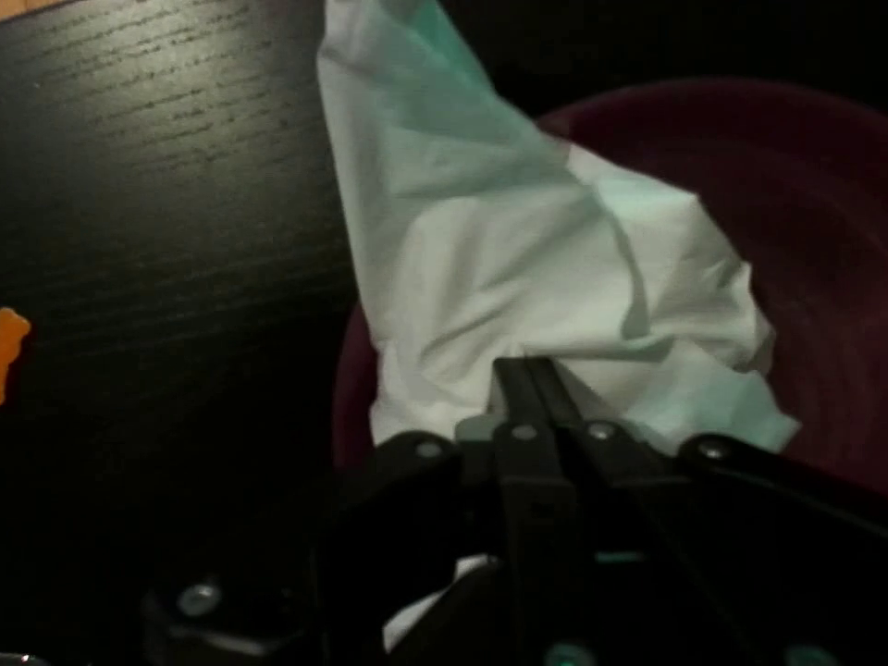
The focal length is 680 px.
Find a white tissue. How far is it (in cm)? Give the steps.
Location: (533, 251)
Edge pixels: (353, 255), (699, 203)
Size in pixels = √((699 − 353)² + (255 − 203)²) = 350 px
True size ≈ 8.4 cm
Distance = focal length × true size / size in pixels = 680 × 8.4 / 350 = 16.3 cm
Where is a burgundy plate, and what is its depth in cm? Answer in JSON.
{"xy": [845, 204], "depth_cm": 18.0}
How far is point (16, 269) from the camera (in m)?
0.214
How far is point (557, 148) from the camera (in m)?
0.170
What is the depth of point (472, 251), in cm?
16.4
